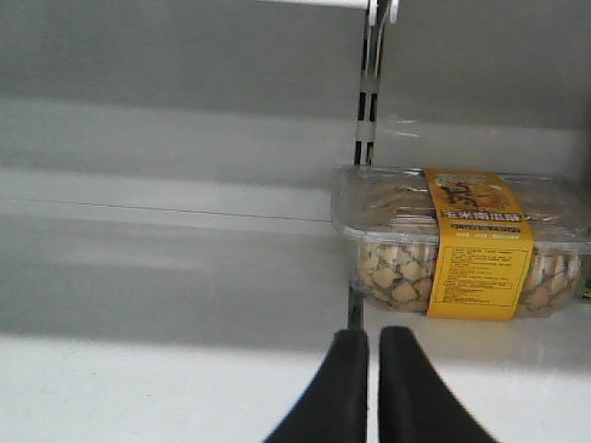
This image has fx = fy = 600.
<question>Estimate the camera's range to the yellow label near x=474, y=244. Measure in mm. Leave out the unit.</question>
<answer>464</answer>
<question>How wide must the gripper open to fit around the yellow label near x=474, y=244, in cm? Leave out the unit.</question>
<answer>7.3</answer>
